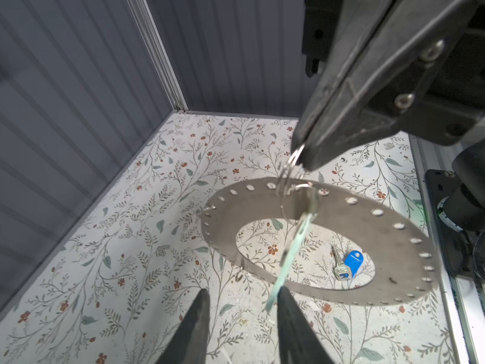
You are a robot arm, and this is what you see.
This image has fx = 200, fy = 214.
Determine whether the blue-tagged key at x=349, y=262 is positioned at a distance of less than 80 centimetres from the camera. yes
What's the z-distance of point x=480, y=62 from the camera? approximately 8.7 centimetres
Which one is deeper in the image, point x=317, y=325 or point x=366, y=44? point x=317, y=325
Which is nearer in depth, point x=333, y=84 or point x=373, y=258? point x=333, y=84
